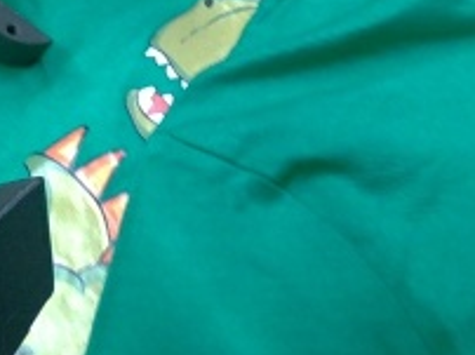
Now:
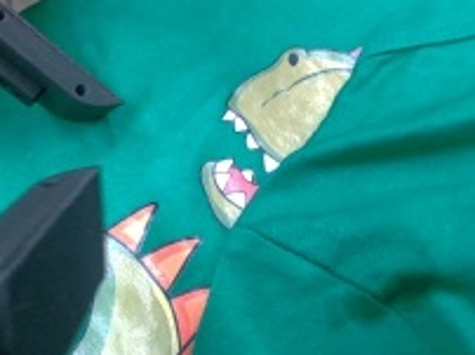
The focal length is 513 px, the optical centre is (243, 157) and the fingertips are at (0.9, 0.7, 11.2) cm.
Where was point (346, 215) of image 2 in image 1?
[248, 117]
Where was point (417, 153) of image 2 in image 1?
[310, 66]
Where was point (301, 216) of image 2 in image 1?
[209, 121]
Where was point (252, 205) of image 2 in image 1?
[169, 116]
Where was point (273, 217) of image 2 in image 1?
[186, 123]
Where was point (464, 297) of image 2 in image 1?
[347, 176]
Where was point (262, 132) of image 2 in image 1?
[181, 64]
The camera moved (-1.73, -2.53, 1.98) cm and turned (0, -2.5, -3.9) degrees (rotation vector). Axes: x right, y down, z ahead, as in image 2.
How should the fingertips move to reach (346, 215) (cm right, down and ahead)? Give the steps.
Match in image 1: (248, 117)
Lens distortion: small
Without the rotation = (248, 117) rotated by (0, 2.5, 3.9) degrees = (273, 118)
Parallax in y = 118 - 215 = -97 px
Pixels from centre = 118 - 157 = -39 px
Depth = (focal length * move down - pixels from centre * move ahead) / parallax = (513 * (-2.53) - (-39) * 1.98) / (-97) = (-1297.89 - (-77.22)) / (-97) = -1220.67 / (-97) = 12.6 cm
Right of the camera = (x - centre x) * depth / focal length = (346 - 243) * 12.6 / 513 = 2.5 cm
Down from the camera = (y - centre y) * depth / focal length = (215 - 157) * 12.6 / 513 = 1.4 cm
From the fingertips = (right, down, depth) - fingertips = (2.5, 1.4, 12.6) - (0.9, 0.7, 11.2) = (1.6, 0.7, 1.4) cm
Between the fingers? maybe
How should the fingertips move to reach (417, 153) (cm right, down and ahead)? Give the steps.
Match in image 1: (310, 66)
Lens distortion: small
Without the rotation = (310, 66) rotated by (0, 2.5, 3.9) degrees = (339, 71)
Parallax in y = 71 - 153 = -82 px
Pixels from centre = 71 - 157 = -86 px
Depth = (focal length * move down - pixels from centre * move ahead) / parallax = (513 * (-2.53) - (-86) * 1.98) / (-82) = (-1297.89 - (-170.28)) / (-82) = -1127.61 / (-82) = 13.8 cm
Right of the camera = (x - centre x) * depth / focal length = (417 - 243) * 13.8 / 513 = 4.7 cm
Down from the camera = (y - centre y) * depth / focal length = (153 - 157) * 13.8 / 513 = -0.1 cm
From the fingertips = (right, down, depth) - fingertips = (4.7, -0.1, 13.8) - (0.9, 0.7, 11.2) = (3.8, -0.8, 2.6) cm
Between the fingers? no
